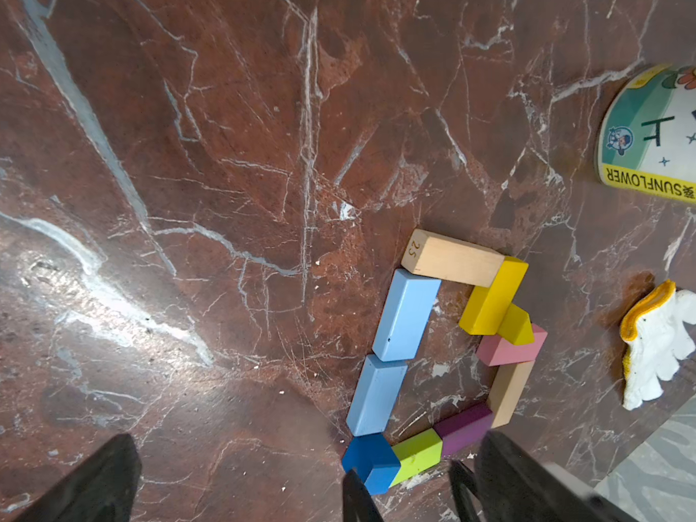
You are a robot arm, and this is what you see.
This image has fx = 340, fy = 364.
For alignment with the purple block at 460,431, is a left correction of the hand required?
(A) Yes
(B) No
B
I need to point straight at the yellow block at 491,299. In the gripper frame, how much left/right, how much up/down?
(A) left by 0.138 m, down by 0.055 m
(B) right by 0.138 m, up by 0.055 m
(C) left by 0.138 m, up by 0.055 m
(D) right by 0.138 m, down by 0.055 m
D
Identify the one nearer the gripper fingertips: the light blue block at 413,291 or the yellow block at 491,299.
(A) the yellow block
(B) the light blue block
B
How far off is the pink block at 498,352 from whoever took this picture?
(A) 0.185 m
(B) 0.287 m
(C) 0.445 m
B
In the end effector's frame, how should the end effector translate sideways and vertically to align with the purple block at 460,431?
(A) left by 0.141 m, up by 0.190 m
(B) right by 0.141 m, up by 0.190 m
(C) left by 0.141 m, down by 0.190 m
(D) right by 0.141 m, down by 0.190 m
D
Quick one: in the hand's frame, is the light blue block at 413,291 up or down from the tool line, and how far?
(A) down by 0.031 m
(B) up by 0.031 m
A
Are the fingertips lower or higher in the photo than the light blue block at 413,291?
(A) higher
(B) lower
B
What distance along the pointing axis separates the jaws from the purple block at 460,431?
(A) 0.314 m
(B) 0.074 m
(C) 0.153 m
C
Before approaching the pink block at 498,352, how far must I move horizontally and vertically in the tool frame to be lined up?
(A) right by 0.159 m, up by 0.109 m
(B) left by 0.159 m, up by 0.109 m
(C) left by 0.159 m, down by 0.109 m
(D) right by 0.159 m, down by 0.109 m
D
